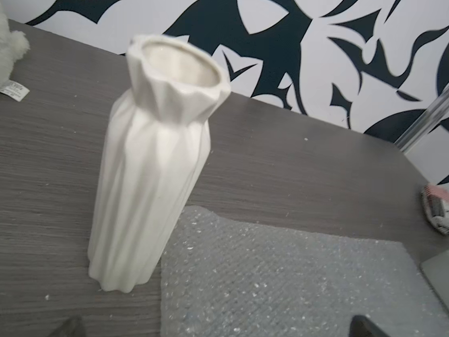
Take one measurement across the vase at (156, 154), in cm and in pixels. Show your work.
Actual size ~ 17.8 cm
Opposite edges: (120, 291), (186, 42)
Size in pixels = sqrt((186 - 120)**2 + (291 - 42)**2) = 258 px
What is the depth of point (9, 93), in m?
0.322
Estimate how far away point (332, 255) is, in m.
0.362
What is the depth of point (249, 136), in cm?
50.1
